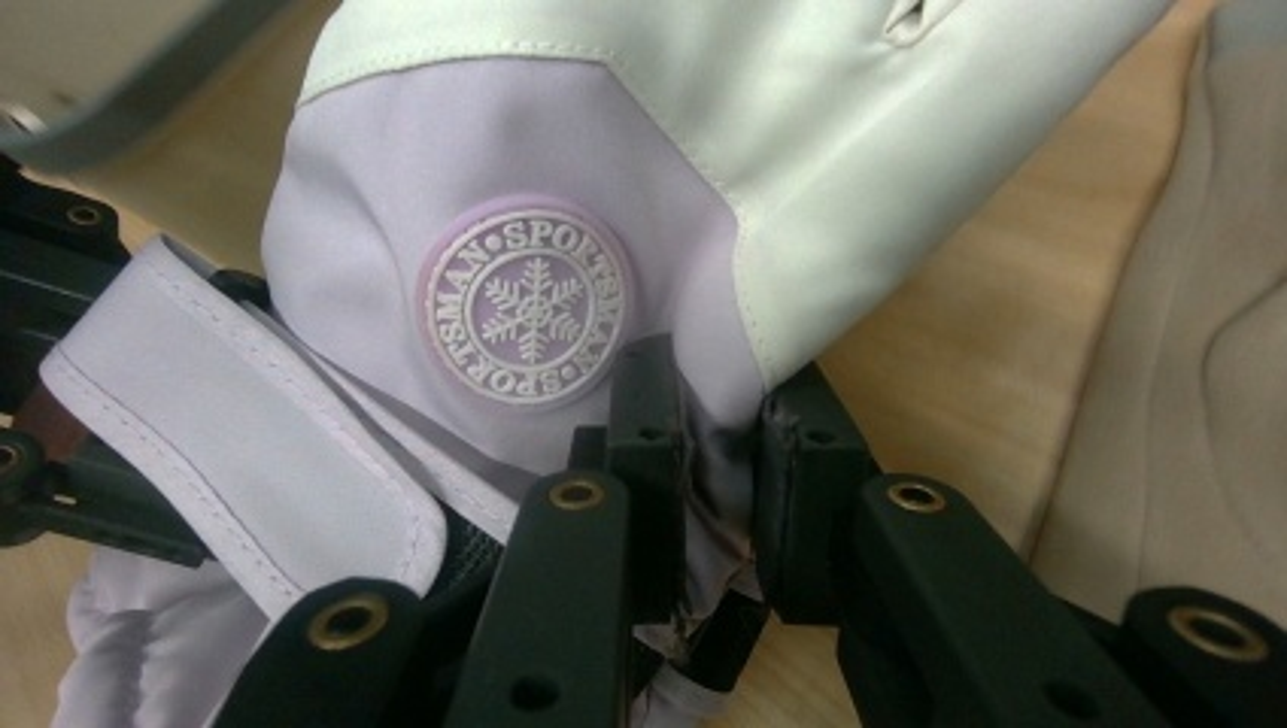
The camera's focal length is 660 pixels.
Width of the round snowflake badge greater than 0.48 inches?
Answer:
yep
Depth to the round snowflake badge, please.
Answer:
3.3 inches
